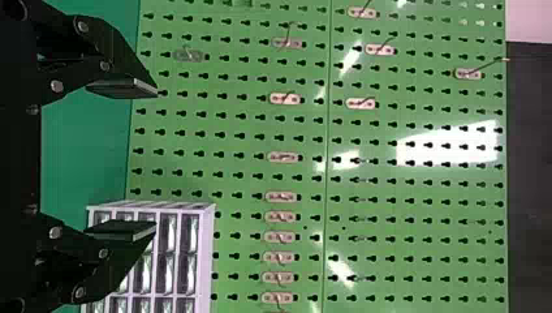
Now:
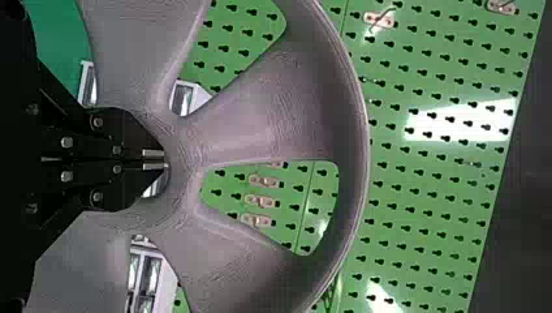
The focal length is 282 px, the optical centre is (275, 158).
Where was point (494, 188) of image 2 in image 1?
[503, 242]
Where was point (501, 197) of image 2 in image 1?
[512, 245]
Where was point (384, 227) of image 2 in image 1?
[405, 301]
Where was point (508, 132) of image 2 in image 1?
[503, 185]
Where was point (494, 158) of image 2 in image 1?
[496, 212]
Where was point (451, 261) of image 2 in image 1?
out of view
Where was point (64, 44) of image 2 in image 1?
[70, 201]
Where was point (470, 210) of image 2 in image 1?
[486, 268]
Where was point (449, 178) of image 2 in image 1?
[458, 239]
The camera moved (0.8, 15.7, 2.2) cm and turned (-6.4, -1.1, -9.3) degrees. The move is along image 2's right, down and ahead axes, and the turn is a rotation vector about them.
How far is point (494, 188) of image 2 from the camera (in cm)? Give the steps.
Match in image 1: (503, 242)
Lens distortion: small
With the camera's turn undone = (503, 242) rotated by (6.4, 1.1, 9.3) degrees = (490, 245)
Disparity in y = 245 − 188 = 57 px
Pixels from centre = 245 − 158 = 87 px
Depth = (focal length × move down − pixels from centre × move ahead) ÷ disparity = (282 × 15.7 − 87 × 2.2) ÷ 57 = (4427.4 − 191.4) ÷ 57 = 4236 ÷ 57 = 74.3 cm
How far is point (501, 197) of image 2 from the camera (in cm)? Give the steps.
Match in image 1: (512, 245)
Lens distortion: small
With the camera's turn undone = (512, 245) rotated by (6.4, 1.1, 9.3) degrees = (498, 249)
Disparity in y = 249 − 197 = 52 px
Pixels from centre = 249 − 158 = 91 px
Depth = (focal length × move down − pixels from centre × move ahead) ÷ disparity = (282 × 15.7 − 91 × 2.2) ÷ 52 = (4427.4 − 200.2) ÷ 52 = 4227.2 ÷ 52 = 81.3 cm
